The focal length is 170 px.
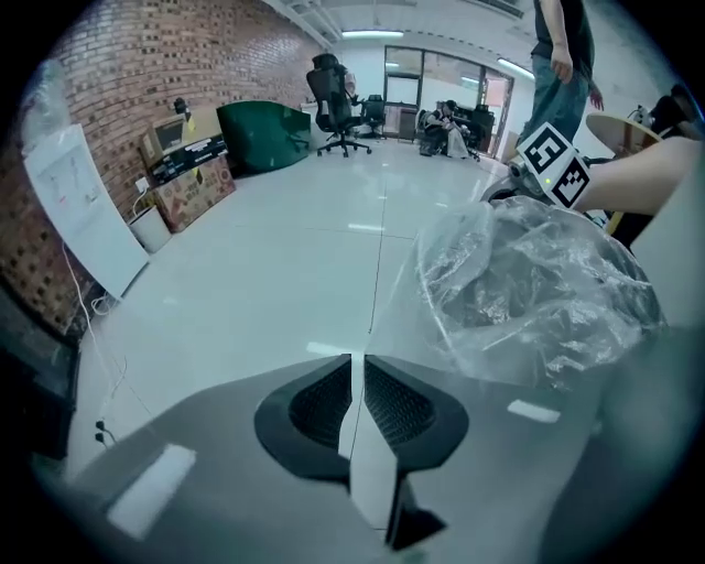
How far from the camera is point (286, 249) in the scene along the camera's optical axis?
58.4cm

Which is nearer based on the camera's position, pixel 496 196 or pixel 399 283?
pixel 496 196

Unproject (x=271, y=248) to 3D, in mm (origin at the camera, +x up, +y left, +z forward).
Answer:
(111, 317, 592)

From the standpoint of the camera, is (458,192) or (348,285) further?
(458,192)

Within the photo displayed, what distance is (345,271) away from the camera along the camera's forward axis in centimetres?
51.2

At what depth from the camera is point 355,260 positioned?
0.545m

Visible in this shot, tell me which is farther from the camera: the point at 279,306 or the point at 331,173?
the point at 331,173

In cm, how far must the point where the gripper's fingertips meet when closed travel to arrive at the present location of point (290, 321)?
34.3

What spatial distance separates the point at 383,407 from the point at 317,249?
0.549 metres

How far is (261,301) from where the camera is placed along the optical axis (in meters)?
0.438

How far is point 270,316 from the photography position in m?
0.407

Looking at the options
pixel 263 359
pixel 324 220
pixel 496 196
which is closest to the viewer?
pixel 496 196

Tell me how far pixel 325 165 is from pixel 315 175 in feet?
1.153

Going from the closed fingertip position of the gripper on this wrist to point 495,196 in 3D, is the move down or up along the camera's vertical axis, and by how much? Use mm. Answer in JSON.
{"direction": "up", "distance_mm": 183}

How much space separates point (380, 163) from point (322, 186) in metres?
0.861

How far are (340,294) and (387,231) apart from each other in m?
0.350

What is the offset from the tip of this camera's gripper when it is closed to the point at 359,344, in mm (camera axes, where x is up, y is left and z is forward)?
(-100, -4, 255)

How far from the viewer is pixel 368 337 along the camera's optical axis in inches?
14.79

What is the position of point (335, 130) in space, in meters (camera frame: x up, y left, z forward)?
(1.661, 0.215, 1.507)

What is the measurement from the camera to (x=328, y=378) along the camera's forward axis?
0.081m

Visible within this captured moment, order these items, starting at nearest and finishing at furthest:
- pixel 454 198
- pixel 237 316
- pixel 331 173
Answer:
pixel 237 316
pixel 454 198
pixel 331 173

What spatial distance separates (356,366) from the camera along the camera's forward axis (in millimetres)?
331

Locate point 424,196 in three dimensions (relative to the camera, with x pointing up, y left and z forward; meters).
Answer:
(0.500, -0.433, 0.924)

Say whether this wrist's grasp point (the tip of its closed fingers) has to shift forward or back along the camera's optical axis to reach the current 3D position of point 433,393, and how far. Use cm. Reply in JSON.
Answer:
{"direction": "back", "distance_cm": 4.9}

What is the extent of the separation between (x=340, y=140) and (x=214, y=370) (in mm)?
2455

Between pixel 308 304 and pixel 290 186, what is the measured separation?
3.245 ft

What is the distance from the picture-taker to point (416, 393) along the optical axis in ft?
0.208
